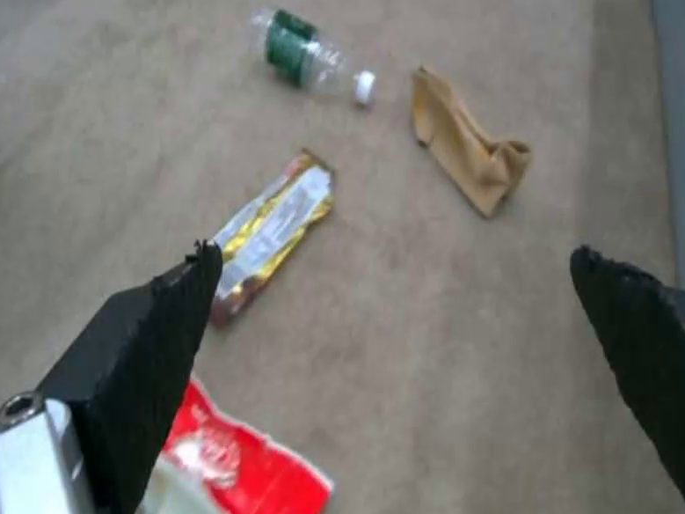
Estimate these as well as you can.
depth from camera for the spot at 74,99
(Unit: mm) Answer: It's 546mm away.
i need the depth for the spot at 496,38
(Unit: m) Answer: Around 0.745m.
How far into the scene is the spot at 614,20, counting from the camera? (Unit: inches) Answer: Somewhere near 32.8in.
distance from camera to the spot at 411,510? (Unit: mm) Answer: Approximately 346mm.
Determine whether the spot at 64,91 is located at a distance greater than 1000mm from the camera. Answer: no
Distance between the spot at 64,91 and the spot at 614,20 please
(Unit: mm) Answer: It comes to 960mm.
